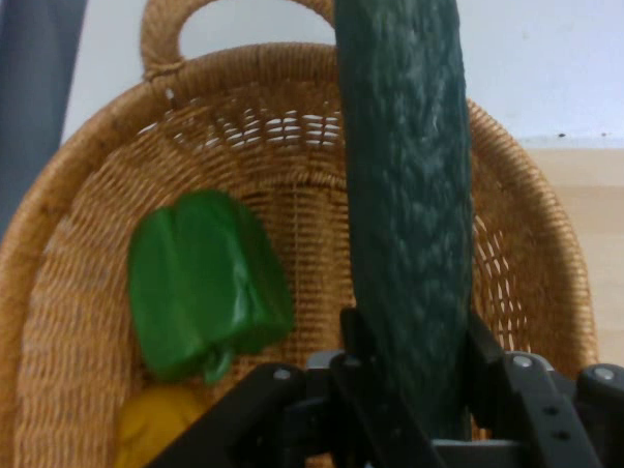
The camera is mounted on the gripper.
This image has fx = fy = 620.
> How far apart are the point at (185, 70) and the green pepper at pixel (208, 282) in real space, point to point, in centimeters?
10.0 centimeters
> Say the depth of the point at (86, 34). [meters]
0.402 meters
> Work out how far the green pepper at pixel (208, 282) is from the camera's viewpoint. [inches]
11.0 inches
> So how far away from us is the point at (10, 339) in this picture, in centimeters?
29.8 centimeters
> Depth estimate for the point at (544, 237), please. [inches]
10.5 inches
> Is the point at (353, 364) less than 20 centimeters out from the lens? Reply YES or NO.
YES
